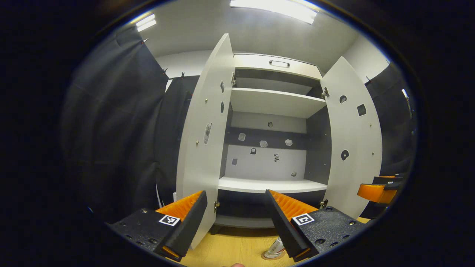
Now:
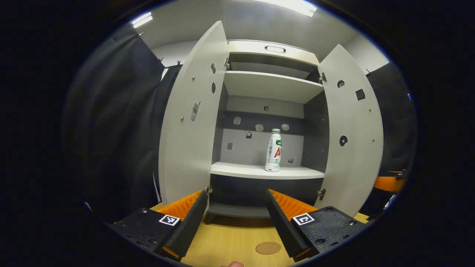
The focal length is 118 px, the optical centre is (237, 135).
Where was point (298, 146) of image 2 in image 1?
[301, 160]
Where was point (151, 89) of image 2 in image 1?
[156, 101]
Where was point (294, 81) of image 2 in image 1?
[298, 98]
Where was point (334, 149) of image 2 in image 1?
[336, 163]
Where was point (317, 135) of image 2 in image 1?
[319, 150]
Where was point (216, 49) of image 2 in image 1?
[224, 65]
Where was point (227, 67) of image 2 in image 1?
[233, 84]
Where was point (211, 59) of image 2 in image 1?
[220, 77]
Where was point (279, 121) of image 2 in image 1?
[283, 137]
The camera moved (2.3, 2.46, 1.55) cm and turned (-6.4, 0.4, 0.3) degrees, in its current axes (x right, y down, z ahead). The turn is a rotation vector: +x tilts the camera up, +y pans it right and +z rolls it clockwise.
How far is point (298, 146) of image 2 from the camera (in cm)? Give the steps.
Same point in image 1: (301, 160)
Lens distortion: too large to triangulate
Depth by eye ≈ 65.7 cm
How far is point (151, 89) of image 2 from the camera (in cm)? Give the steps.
Same point in image 1: (156, 101)
Lens distortion: too large to triangulate
Depth by eye ≈ 73.0 cm
